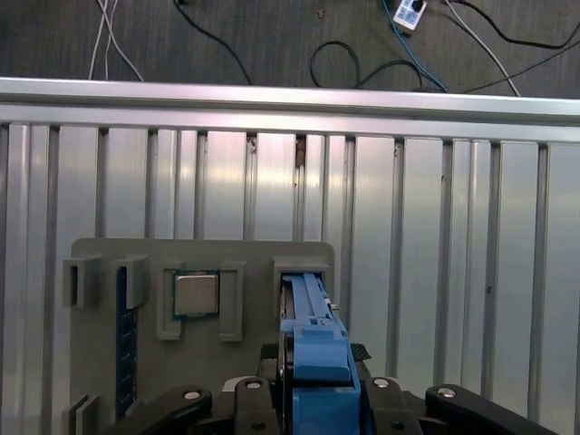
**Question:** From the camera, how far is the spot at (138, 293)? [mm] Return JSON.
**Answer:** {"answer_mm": 268}

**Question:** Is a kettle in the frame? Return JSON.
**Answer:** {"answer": false}

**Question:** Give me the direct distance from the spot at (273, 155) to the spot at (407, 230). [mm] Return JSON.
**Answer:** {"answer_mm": 125}

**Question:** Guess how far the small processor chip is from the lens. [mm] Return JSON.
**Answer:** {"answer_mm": 272}

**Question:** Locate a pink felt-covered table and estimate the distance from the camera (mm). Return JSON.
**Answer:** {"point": null, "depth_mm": null}

